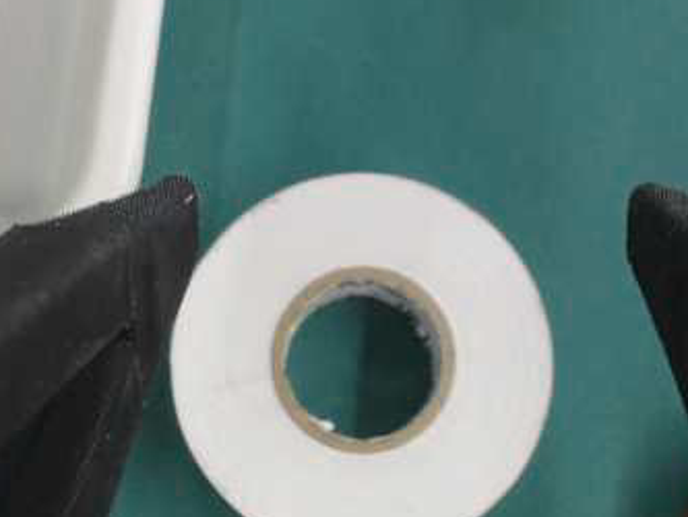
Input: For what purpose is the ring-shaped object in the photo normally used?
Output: Sticking, sealing or wrapping things.
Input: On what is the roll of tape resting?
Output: The roll of tape is resting on a green surface.
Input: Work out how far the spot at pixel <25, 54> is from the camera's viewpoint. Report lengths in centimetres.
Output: 28.6 cm
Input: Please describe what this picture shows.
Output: The picture shows a white roll of tape on a green surface between two black gripper fingers, with part of a white object in the upper left corner.
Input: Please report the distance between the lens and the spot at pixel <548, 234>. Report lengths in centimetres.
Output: 28.9 cm
